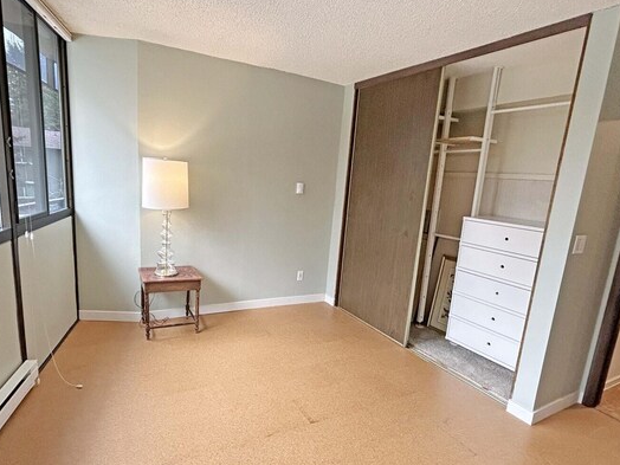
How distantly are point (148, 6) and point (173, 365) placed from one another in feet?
7.62

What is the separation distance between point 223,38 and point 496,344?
3.11 metres

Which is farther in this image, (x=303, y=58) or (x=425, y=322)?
(x=425, y=322)

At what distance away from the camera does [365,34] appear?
98.0 inches

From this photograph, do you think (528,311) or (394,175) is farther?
(394,175)

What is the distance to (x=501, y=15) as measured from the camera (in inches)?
83.9

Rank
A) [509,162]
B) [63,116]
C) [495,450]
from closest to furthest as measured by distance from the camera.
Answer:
[495,450] < [63,116] < [509,162]

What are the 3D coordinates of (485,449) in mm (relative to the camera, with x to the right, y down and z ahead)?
(931, 1160, 1956)

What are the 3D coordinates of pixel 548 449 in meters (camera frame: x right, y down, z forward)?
(1.29, 1.18, 2.02)

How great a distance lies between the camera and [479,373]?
9.16ft

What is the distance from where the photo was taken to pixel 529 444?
6.69 ft

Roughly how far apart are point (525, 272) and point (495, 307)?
38 centimetres

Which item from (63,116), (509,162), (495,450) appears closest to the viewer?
(495,450)

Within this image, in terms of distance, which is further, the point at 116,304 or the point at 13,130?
the point at 116,304

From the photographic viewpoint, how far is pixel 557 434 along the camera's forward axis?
2.15 metres

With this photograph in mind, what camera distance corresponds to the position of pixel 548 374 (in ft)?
7.34

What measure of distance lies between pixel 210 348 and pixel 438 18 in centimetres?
269

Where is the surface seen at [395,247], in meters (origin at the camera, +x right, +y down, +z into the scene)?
(0.74, 0.14, 3.26)

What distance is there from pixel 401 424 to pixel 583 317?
1322 mm

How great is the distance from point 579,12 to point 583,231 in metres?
1.14

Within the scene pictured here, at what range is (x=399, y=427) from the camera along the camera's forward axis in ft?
6.72

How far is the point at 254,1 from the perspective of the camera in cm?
208

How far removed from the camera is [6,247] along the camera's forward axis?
1.84 meters
